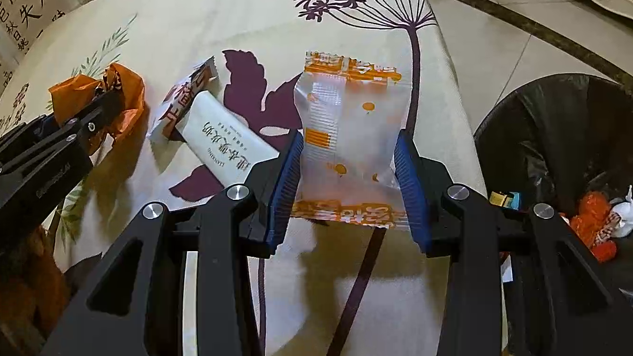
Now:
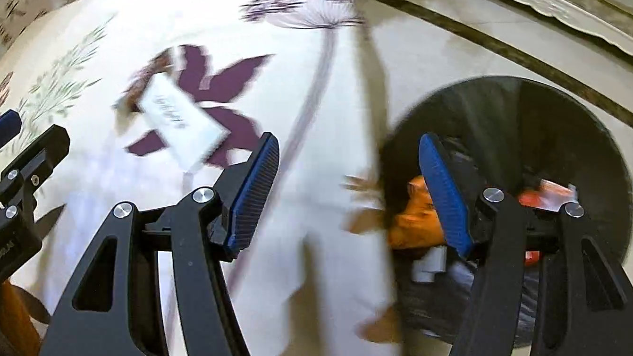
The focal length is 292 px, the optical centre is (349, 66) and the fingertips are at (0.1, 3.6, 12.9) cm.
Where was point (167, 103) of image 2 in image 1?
[216, 133]
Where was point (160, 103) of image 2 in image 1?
[207, 133]
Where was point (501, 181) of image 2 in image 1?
[566, 184]
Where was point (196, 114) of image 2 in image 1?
[253, 144]
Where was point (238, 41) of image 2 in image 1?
[294, 46]
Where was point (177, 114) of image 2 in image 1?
[231, 148]
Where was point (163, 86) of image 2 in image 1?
[208, 109]
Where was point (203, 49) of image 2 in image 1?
[251, 56]
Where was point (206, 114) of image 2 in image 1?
[265, 144]
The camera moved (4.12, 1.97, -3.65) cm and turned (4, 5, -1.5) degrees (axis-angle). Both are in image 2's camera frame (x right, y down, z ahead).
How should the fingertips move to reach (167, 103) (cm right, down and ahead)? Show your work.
Same point in image 1: (216, 133)
Lens distortion: large, but it mostly cancels out here
With the camera's turn undone = (216, 133) rotated by (-4, -5, 1.5) degrees = (179, 154)
Parallax in y = 154 - 103 = 51 px
Pixels from centre = 154 - 66 = 88 px
Depth = (focal length * move down - pixels from centre * move ahead) / parallax = (292 * 1.97 - 88 * (-3.65)) / 51 = (575.24 - (-321.2)) / 51 = 896.44 / 51 = 17.6 cm
Right of the camera: about -12.9 cm
Down from the camera: about 2.6 cm
From the fingertips = (right, down, depth) - fingertips = (-12.9, 2.6, 17.6) - (0.1, 3.6, 12.9) = (-13.0, -1.0, 4.7) cm
Would the fingertips close on that exact spot? no
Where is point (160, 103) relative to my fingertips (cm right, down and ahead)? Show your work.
Same point in image 1: (207, 133)
Lens distortion: large, but it mostly cancels out here
With the camera's turn undone = (207, 133) rotated by (-4, -5, 1.5) degrees = (169, 154)
Parallax in y = 154 - 103 = 51 px
Pixels from centre = 154 - 66 = 88 px
Depth = (focal length * move down - pixels from centre * move ahead) / parallax = (292 * 1.97 - 88 * (-3.65)) / 51 = (575.24 - (-321.2)) / 51 = 896.44 / 51 = 17.6 cm
Right of the camera: about -13.6 cm
Down from the camera: about 2.7 cm
From the fingertips = (right, down, depth) - fingertips = (-13.6, 2.7, 17.6) - (0.1, 3.6, 12.9) = (-13.7, -0.9, 4.7) cm
Would the fingertips close on that exact spot? no
